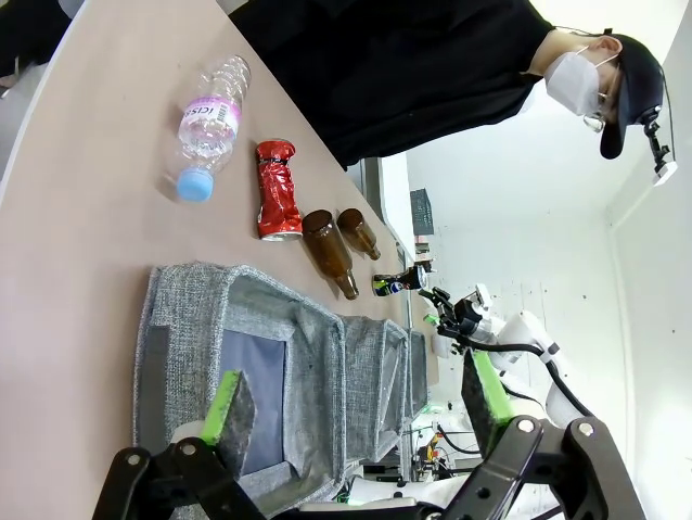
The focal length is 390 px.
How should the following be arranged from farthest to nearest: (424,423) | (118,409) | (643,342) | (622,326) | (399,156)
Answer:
(622,326)
(643,342)
(424,423)
(399,156)
(118,409)

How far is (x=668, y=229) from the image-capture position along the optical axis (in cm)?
218.3

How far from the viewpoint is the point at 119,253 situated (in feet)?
0.88

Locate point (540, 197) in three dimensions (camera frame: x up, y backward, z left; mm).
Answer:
(585, -3298, -1792)

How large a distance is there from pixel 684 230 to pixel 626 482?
2937 mm

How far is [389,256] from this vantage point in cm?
120.7

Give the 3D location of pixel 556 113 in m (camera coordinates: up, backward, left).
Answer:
(0.989, -2.259, -1.415)

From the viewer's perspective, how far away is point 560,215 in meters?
3.56

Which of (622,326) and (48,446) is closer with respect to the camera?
(48,446)

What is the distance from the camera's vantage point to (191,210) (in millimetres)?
359

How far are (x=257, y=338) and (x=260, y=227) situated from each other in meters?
0.13

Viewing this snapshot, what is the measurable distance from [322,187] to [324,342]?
0.32 meters

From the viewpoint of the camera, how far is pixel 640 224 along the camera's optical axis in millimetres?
2651

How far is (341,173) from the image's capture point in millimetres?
840

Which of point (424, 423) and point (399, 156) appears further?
point (424, 423)

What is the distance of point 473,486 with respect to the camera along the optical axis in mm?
72

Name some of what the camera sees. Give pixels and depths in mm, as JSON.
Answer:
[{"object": "red can", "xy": [278, 190], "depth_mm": 471}]

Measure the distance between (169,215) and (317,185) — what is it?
0.39 metres
